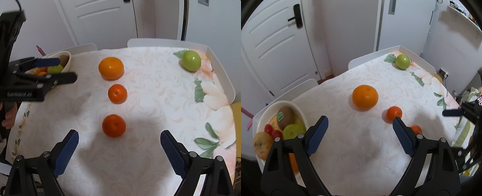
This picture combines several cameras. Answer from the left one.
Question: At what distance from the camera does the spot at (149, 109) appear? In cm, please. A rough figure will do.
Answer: Around 20 centimeters.

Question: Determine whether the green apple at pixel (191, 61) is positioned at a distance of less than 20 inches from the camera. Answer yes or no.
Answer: Yes.

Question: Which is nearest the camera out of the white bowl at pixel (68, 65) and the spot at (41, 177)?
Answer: The spot at (41, 177).

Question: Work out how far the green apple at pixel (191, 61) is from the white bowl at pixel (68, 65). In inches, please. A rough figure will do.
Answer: Around 13 inches.

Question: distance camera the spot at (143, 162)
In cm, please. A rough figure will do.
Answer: Around 15 centimeters.

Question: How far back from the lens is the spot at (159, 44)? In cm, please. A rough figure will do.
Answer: Around 28 centimeters.

